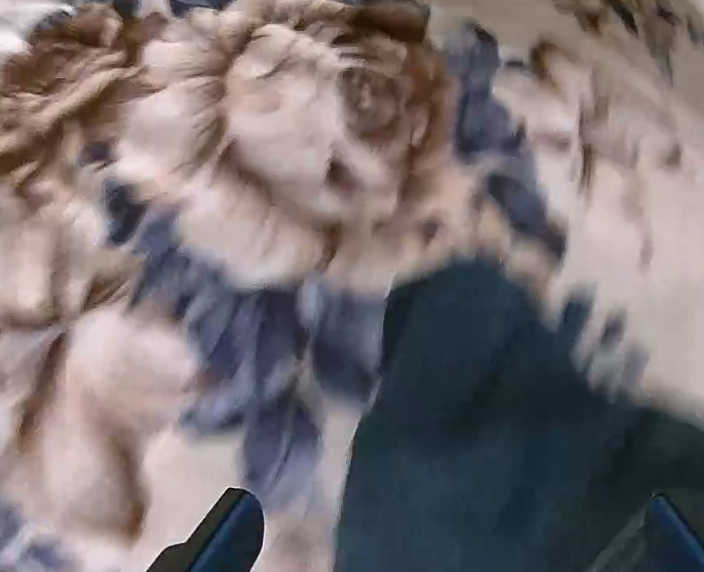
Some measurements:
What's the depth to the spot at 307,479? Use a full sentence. The spot at 307,479 appears at a camera distance of 7 in.
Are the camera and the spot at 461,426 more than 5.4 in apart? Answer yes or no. yes
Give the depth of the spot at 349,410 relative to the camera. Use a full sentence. From the look of it, the spot at 349,410 is 8 in from the camera.
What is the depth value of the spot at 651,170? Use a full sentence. The depth of the spot at 651,170 is 10 in.
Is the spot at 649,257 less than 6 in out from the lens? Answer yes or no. no
